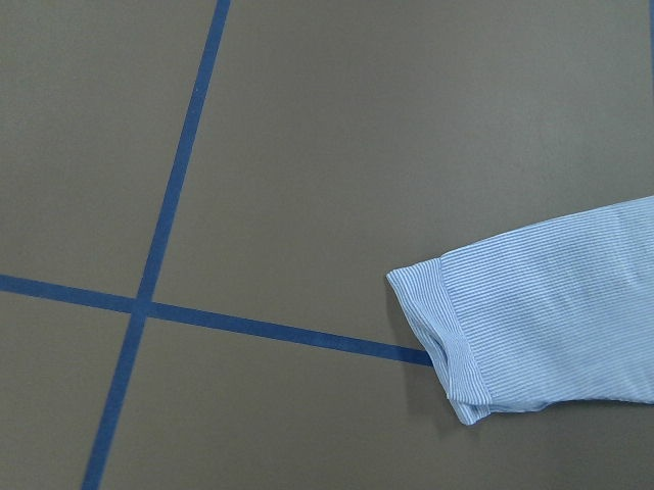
**So how far away from us is point x=416, y=317 in this picture? Tell me briefly.**
Point x=416, y=317 is at a depth of 325 millimeters.

**So how far away from us is point x=164, y=235 in this picture? Tell me briefly.**
Point x=164, y=235 is at a depth of 321 millimeters.

**So how far away from us is point x=94, y=48 in this picture? Tell me briefly.**
Point x=94, y=48 is at a depth of 343 millimeters.

**So how far away from us is point x=224, y=315 in this picture? Tell me briefly.**
Point x=224, y=315 is at a depth of 316 millimeters.

**So how far away from us is point x=269, y=251 in this picture? Tell me briefly.**
Point x=269, y=251 is at a depth of 332 millimeters.

**So how far away from us is point x=318, y=292 in this picture? Tell me briefly.**
Point x=318, y=292 is at a depth of 332 millimeters.

